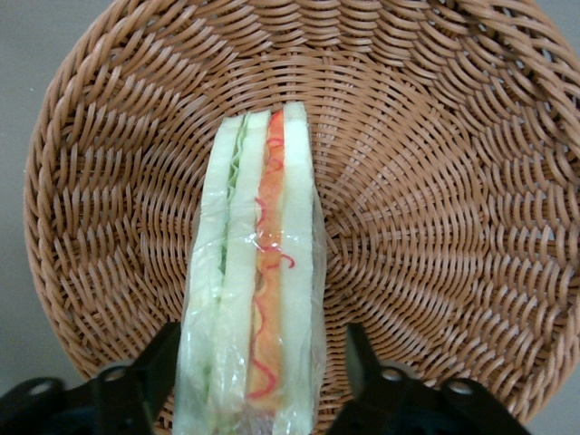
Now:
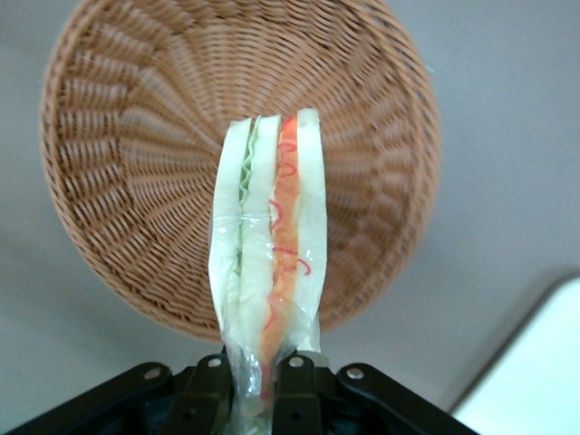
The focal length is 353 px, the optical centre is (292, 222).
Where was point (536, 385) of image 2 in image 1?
out of view
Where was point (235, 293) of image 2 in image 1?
moved
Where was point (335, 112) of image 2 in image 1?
[445, 193]
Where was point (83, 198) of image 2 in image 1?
[77, 266]
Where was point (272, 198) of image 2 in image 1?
moved
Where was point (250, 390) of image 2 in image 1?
moved
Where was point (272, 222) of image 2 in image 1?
moved
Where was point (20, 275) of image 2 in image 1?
out of view
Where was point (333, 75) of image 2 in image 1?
[452, 144]
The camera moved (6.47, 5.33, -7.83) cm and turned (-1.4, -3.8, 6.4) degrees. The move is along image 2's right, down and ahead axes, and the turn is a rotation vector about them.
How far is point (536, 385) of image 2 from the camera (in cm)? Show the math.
Same point in image 1: out of view, so can't triangulate
Estimated depth: about 33.3 cm
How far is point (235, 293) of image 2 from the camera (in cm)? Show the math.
Same point in image 1: it moved, so can't triangulate
Estimated depth: about 13.1 cm
